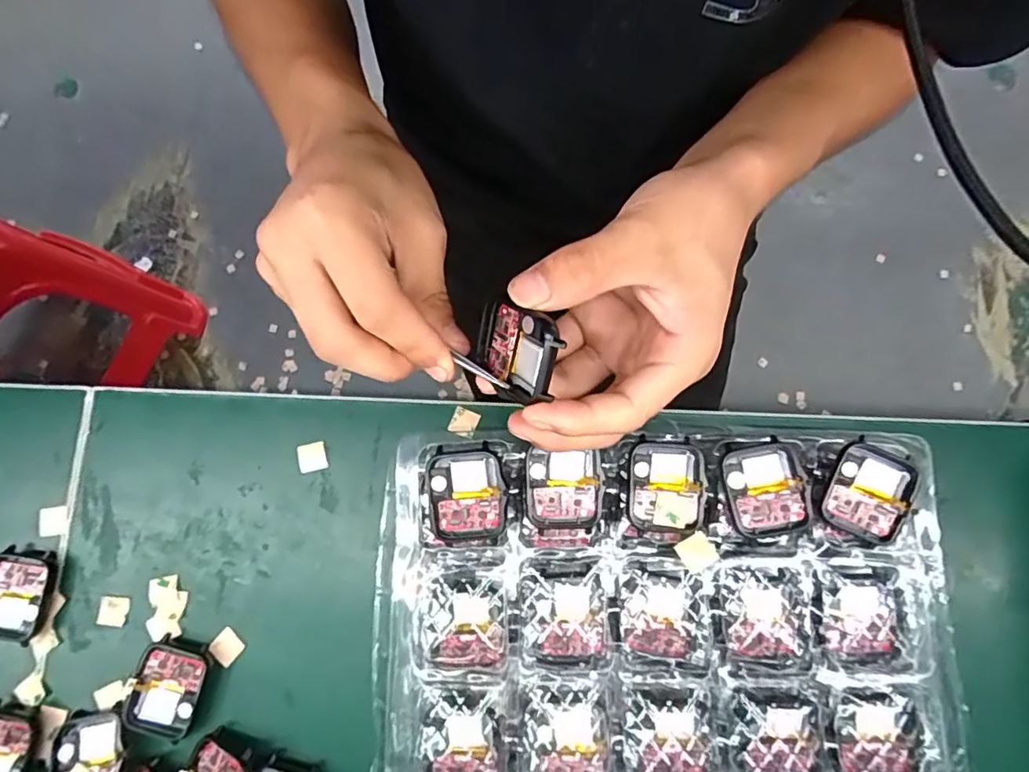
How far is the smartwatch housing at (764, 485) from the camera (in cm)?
27.0
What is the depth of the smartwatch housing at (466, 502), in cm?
27.0
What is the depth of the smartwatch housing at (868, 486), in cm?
26.9
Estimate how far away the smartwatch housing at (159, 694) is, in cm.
29.0
